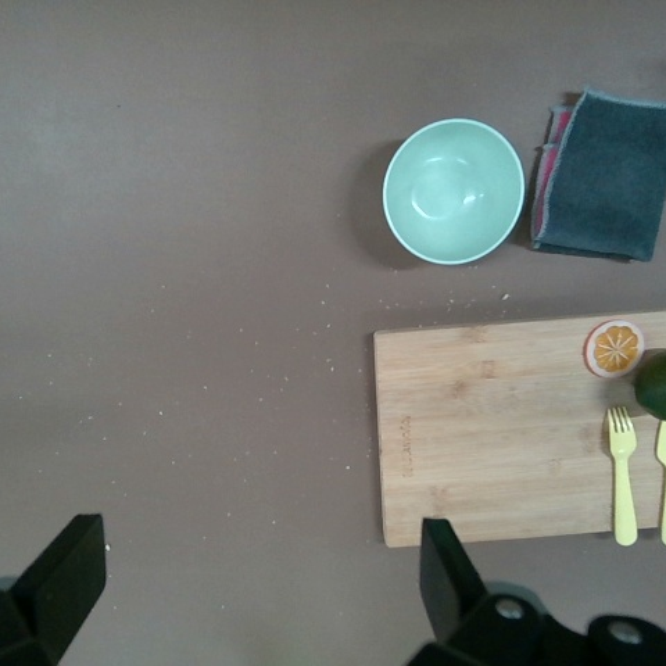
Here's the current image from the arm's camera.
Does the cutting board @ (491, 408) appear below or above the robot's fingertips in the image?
above
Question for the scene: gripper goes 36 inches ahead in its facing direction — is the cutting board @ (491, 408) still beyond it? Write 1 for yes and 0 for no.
0
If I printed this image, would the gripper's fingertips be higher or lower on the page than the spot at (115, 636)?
higher
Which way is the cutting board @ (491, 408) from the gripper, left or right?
right
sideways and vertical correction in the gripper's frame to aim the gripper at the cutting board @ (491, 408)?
right: 8.0 inches, down: 2.2 inches
